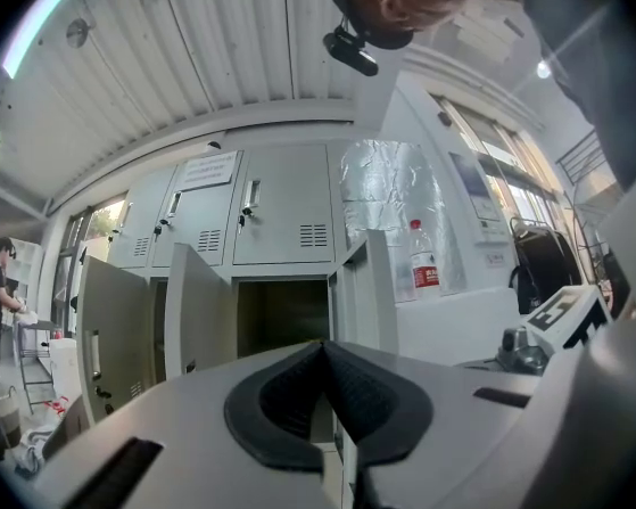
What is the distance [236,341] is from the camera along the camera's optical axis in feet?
1.16

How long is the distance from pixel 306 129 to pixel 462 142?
1554 mm

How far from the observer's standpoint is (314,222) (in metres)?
0.45

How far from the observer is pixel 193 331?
0.614 ft

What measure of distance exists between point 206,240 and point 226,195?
0.15 m

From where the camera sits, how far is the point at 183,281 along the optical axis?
169 mm

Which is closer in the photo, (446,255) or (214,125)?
(446,255)

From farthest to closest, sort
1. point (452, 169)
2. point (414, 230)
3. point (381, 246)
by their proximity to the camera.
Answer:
point (452, 169) > point (414, 230) > point (381, 246)

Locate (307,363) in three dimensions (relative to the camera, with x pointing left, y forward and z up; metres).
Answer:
(0.006, 0.089, -0.063)

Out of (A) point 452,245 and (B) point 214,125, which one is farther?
(B) point 214,125

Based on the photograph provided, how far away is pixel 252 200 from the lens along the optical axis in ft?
1.54

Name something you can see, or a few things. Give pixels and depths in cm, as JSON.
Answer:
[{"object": "lockers", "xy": [266, 221], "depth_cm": 44.9}]

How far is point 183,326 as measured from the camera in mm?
160

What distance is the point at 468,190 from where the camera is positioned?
1.05m

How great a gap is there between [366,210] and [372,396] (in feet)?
1.80

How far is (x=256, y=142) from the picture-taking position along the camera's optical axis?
1.16m

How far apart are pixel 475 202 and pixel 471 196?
52mm

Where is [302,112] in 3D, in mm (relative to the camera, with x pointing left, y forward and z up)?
(131, 1144, 1129)
